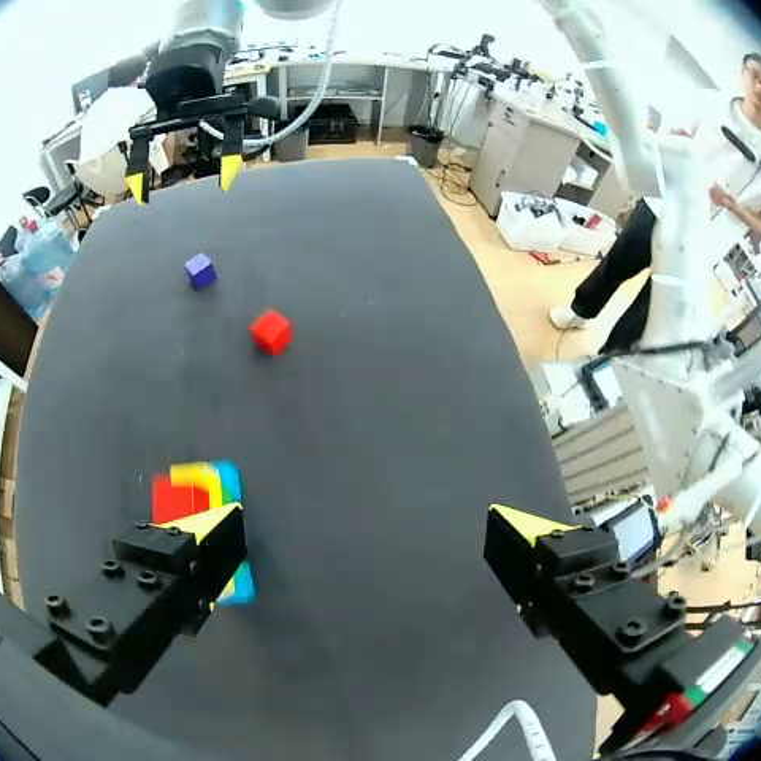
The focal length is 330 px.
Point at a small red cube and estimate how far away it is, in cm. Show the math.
Location: (273, 332)
Opposite edges: (258, 346), (286, 317)
Apparent size = √((286 - 258)² + (346 - 317)²) = 40 px
True size ≈ 4.1 cm
Depth = focal length · true size / apparent size = 330 · 4.1 / 40 = 33.8 cm
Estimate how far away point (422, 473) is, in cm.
31.2
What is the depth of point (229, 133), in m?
0.243
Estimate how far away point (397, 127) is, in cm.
207.8
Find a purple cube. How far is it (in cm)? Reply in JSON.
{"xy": [198, 268], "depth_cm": 36.5}
